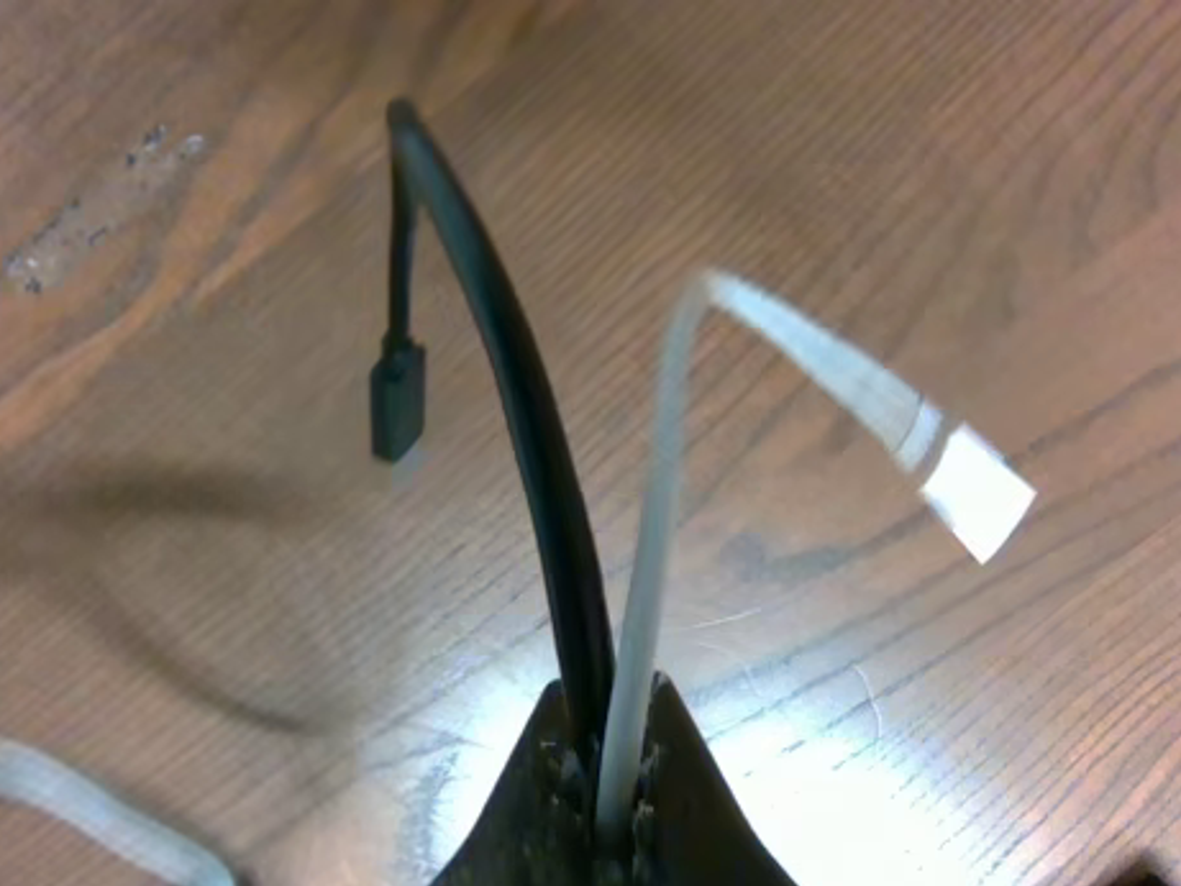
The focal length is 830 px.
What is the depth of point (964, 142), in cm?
29.1
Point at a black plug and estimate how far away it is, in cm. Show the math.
Position in the image: (400, 370)
Edges: (398, 346), (398, 459)
Size in the image = 459 − 346 = 113 px
Actual size ≈ 4.0 cm
Depth = focal length × actual size ÷ size in the image = 830 × 4.0 ÷ 113 = 29.4 cm
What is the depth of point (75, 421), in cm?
29.0
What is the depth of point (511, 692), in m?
0.305
